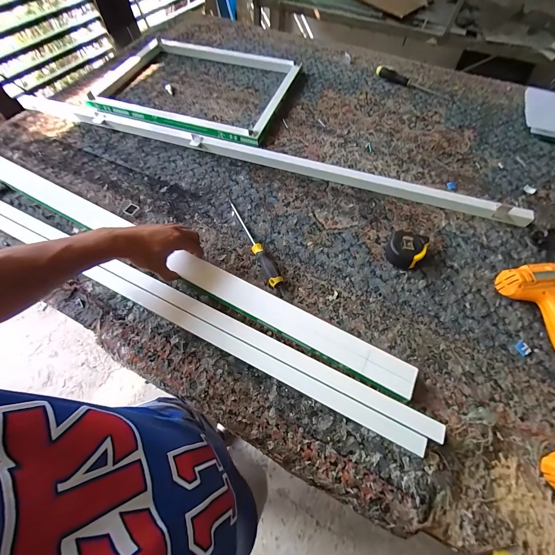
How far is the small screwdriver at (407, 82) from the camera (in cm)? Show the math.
Edge pixels: (376, 69), (450, 100)
Real size parallel to the image plane ≈ 25.0 cm
Size in the image = √((450 − 376)² + (100 − 69)²) = 80 px
Focal length ≈ 270 px
Distance from the camera = focal length × real size / size in the image = 270 × 25.0 / 80 = 84.4 cm
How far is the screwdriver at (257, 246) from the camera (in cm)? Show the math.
Edge pixels: (230, 200), (273, 288)
Real size parallel to the image plane ≈ 20.2 cm
Size in the image = √((273 − 230)² + (288 − 200)²) = 98 px
Distance from the camera = focal length × real size / size in the image = 270 × 20.2 / 98 = 55.7 cm
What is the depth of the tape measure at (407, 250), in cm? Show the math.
Edge pixels: (386, 244), (424, 256)
Real size parallel to the image plane ≈ 7.9 cm
Size in the image = √((424 − 386)² + (256 − 244)²) = 40 px
Distance from the camera = focal length × real size / size in the image = 270 × 7.9 / 40 = 53.3 cm
